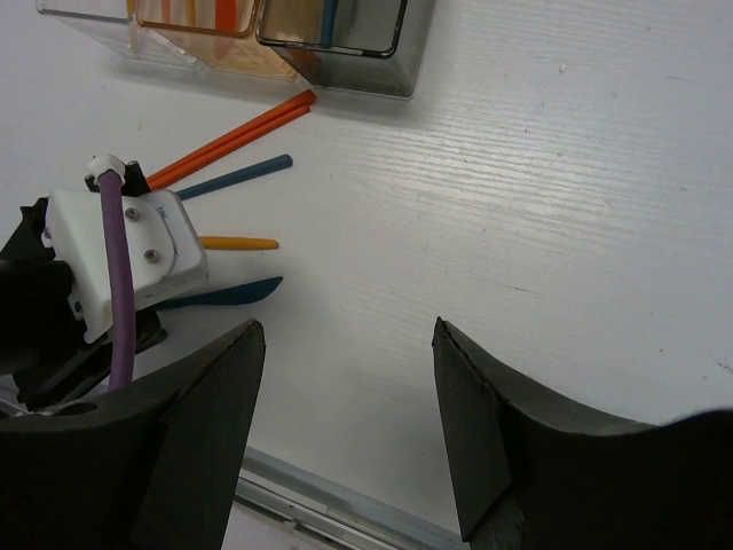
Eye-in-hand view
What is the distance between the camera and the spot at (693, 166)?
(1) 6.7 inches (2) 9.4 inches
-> (2) 9.4 inches
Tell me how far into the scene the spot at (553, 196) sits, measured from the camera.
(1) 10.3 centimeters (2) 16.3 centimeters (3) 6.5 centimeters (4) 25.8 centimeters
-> (4) 25.8 centimeters
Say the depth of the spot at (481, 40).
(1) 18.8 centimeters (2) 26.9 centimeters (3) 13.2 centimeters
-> (2) 26.9 centimeters
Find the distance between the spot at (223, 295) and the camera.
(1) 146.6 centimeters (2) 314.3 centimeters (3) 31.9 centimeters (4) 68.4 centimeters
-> (3) 31.9 centimeters
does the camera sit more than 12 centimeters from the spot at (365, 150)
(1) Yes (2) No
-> (1) Yes
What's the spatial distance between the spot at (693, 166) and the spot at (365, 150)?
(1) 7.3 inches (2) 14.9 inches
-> (1) 7.3 inches
